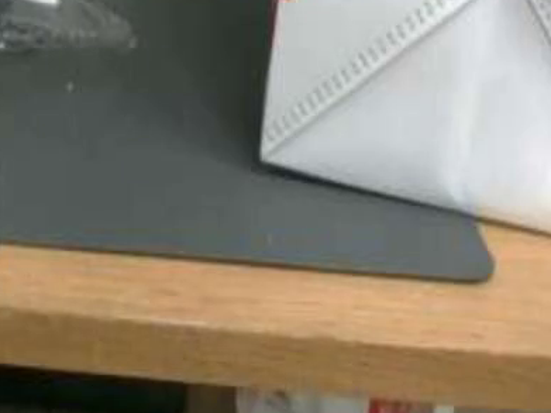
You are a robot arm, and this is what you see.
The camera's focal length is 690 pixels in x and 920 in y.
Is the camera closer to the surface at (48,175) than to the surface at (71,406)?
yes
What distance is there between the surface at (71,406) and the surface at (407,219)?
104.7 centimetres
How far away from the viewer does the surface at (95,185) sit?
33.0 centimetres
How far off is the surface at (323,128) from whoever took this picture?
34.5 centimetres
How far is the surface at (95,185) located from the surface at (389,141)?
14.7 centimetres
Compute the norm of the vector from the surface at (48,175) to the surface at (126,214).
4.8 centimetres
